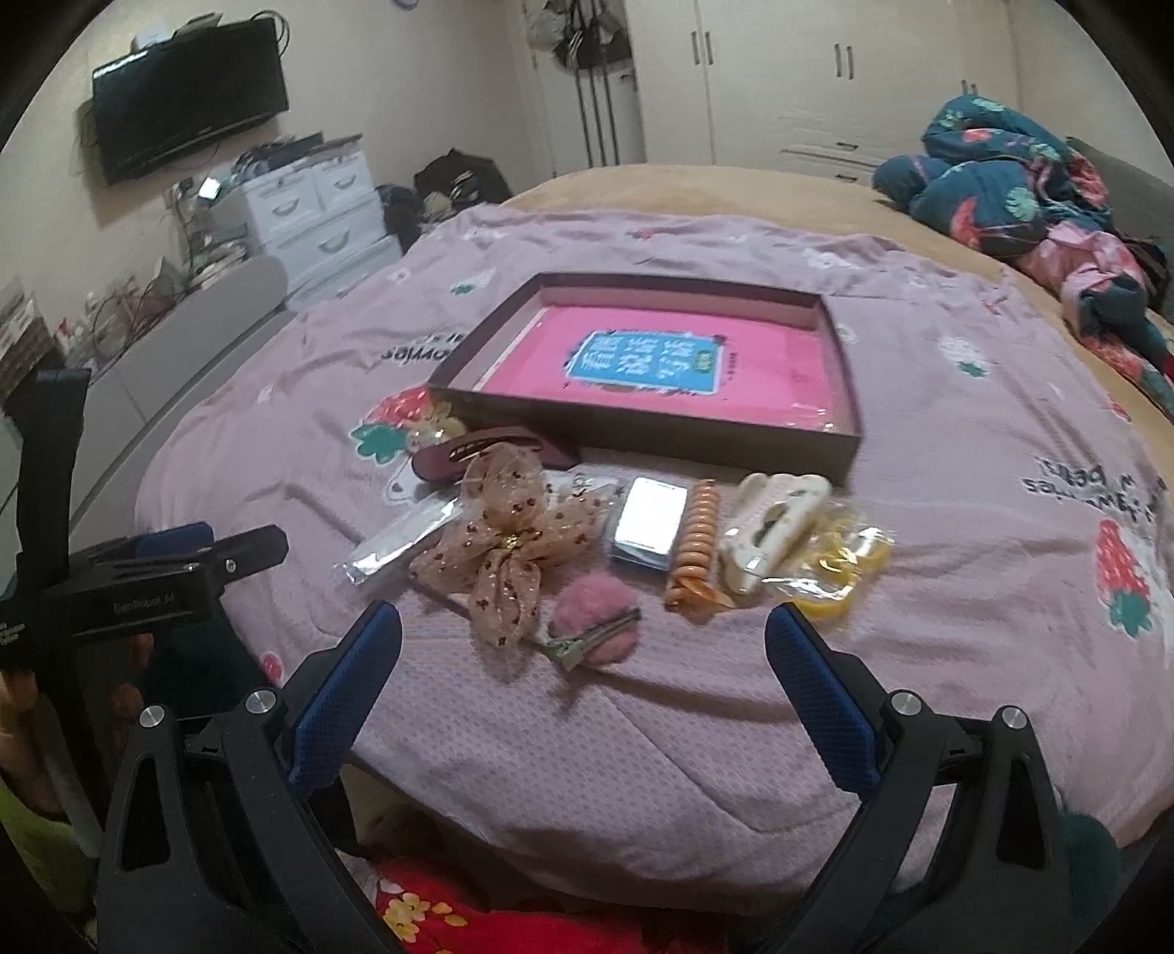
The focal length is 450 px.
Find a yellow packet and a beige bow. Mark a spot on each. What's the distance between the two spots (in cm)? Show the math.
Yellow packet: at (844, 566), depth ≈ 19.6 cm
Beige bow: at (507, 544), depth ≈ 23.3 cm
Offset across the image ≈ 17.1 cm
Depth offset = 23.3 − 19.6 = 3.7 cm
Total distance = √(offset across the image² + depth offset²) = √(17.1² + 3.7²) = 17.5 cm
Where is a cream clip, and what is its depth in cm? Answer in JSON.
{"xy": [771, 529], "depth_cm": 21.0}
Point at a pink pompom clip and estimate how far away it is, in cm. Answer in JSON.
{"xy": [595, 624], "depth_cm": 18.6}
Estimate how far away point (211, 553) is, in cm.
13.0
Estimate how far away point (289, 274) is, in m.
1.082
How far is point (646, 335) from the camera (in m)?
0.399
